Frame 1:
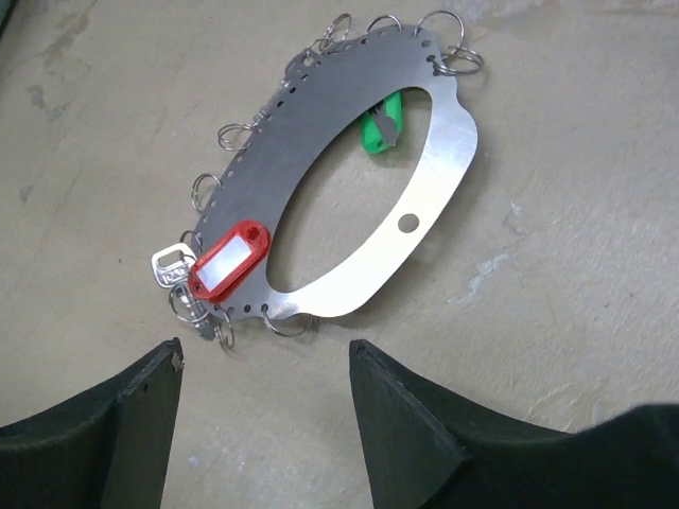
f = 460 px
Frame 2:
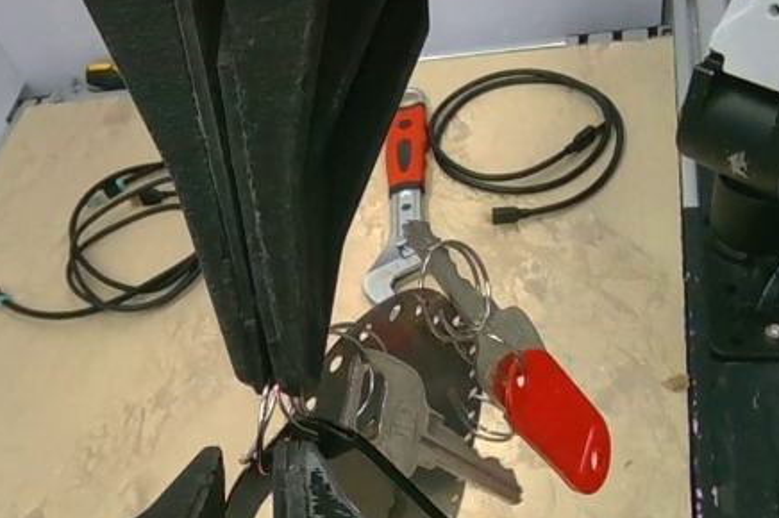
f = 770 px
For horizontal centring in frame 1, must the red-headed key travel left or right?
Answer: Right.
